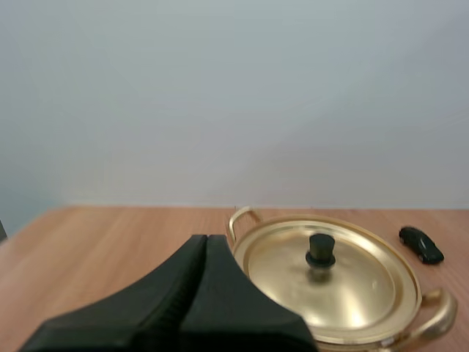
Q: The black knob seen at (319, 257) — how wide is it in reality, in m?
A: Around 0.020 meters across.
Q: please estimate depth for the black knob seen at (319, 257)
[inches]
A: The black knob seen at (319, 257) sits about 9.9 inches away.
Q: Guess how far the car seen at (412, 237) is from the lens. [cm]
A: I'd say 39.9 centimeters.
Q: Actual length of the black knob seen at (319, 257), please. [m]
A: It's 0.030 meters long.
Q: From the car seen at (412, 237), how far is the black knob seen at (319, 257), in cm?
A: About 22.7 centimeters apart.
